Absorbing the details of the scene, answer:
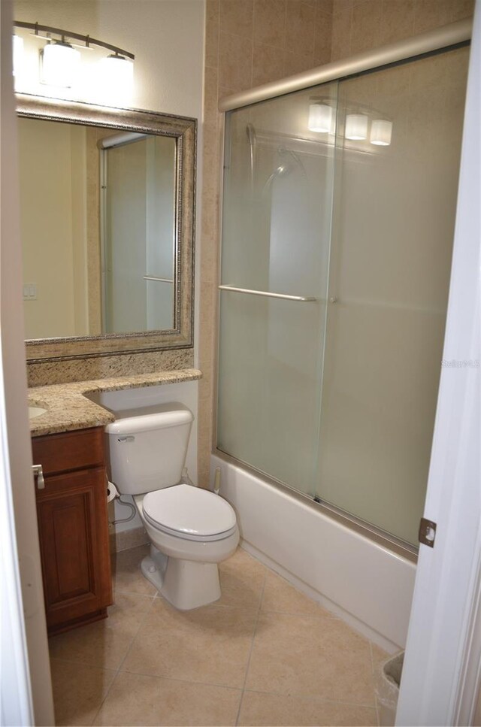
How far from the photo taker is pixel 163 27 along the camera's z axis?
7.93ft

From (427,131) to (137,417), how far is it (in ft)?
5.08

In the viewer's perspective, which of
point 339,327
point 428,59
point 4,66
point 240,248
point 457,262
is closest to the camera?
point 4,66

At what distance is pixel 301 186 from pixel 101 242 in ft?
2.87

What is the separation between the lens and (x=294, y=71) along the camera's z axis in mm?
2887

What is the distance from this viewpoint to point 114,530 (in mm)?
2713

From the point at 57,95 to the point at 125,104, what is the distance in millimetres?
291

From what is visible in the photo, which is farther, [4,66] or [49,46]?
[49,46]

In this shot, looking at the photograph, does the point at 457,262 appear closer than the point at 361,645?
Yes

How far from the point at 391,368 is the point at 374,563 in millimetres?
716

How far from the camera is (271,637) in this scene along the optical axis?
2.18 metres

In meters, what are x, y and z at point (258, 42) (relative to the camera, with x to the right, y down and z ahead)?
(0.09, -1.52, 2.71)

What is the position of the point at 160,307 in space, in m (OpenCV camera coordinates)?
(-0.37, -0.26, 2.66)

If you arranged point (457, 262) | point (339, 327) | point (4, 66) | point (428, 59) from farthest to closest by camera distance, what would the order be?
point (339, 327), point (428, 59), point (457, 262), point (4, 66)

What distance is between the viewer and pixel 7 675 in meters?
0.98

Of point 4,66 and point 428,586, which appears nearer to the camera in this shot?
point 4,66

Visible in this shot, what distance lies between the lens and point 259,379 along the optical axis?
2.71 meters

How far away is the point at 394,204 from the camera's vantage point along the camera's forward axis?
201cm

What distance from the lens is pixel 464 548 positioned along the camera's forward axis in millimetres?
1149

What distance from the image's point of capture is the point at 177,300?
2.70 meters

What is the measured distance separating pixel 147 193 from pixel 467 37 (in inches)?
55.1

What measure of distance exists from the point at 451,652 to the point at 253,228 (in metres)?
1.93

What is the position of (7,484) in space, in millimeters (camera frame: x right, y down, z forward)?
(-375, 195, 921)
